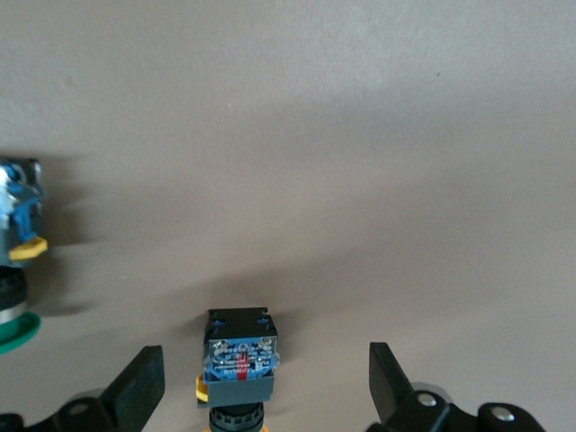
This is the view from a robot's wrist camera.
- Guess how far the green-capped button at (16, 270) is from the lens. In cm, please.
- 14.3 cm
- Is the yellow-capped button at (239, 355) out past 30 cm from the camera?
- No
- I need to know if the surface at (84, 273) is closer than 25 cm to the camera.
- Yes
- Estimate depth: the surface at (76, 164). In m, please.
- 0.153 m
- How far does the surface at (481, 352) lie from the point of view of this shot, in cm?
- 24.5 cm
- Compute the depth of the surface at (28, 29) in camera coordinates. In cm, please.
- 13.7 cm
